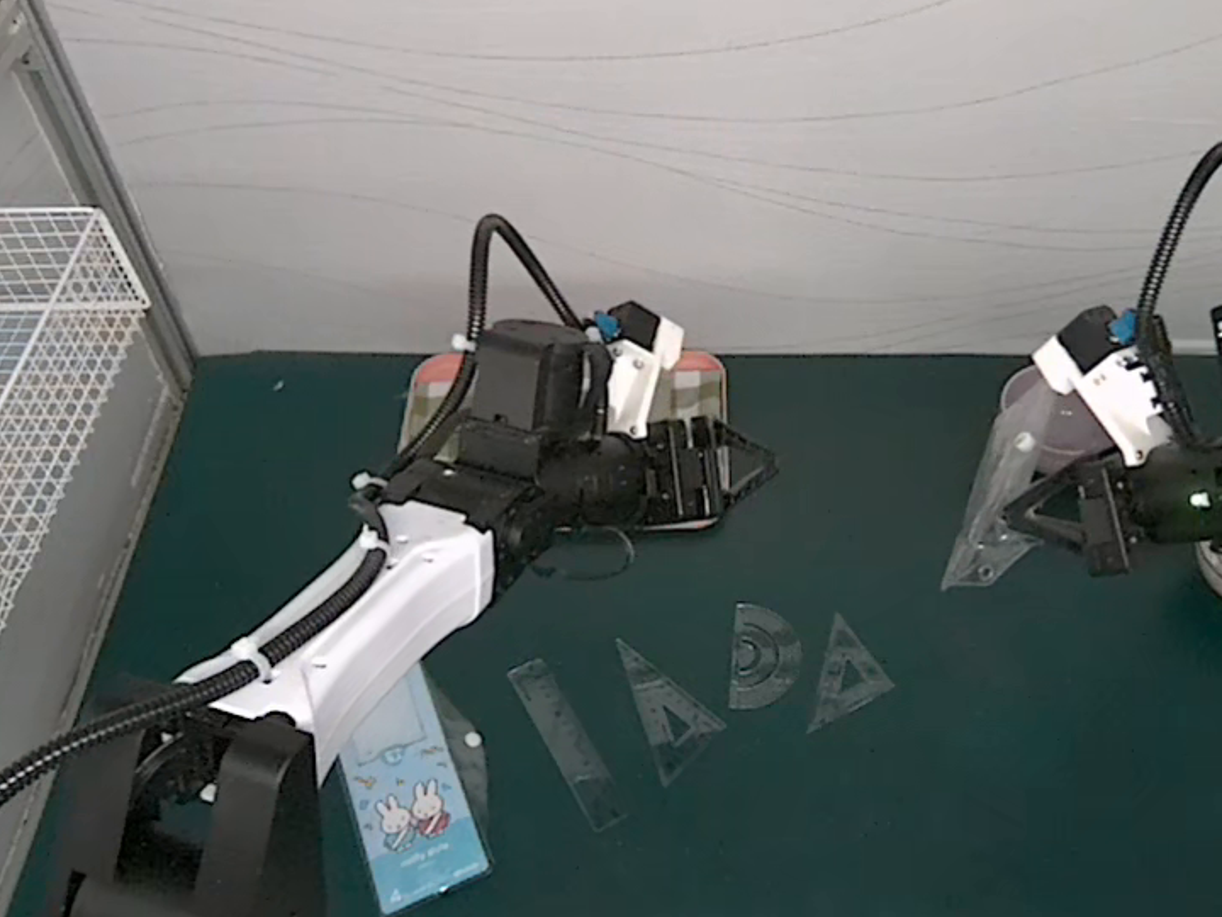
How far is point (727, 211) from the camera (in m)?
1.146
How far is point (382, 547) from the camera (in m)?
0.594
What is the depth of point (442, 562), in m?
0.616
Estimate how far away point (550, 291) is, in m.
0.804
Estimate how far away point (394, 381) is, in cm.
121.1
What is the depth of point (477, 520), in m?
0.641
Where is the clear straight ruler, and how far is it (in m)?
(538, 691), 1.008 m
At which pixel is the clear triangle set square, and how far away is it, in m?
(847, 695), 1.007 m
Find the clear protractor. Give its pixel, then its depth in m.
(762, 654), 1.029 m
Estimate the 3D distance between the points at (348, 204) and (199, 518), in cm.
31.3
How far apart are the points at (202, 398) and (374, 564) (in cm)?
74.3
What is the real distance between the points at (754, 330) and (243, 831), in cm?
84.9
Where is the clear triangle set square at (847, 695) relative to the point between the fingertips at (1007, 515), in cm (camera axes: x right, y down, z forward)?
-8.2, 15.2, 21.4
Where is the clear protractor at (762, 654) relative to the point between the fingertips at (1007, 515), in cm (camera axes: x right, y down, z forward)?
-15.0, 12.2, 23.6
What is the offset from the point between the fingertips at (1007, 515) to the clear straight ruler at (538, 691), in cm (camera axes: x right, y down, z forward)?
-33.3, 14.9, 21.5
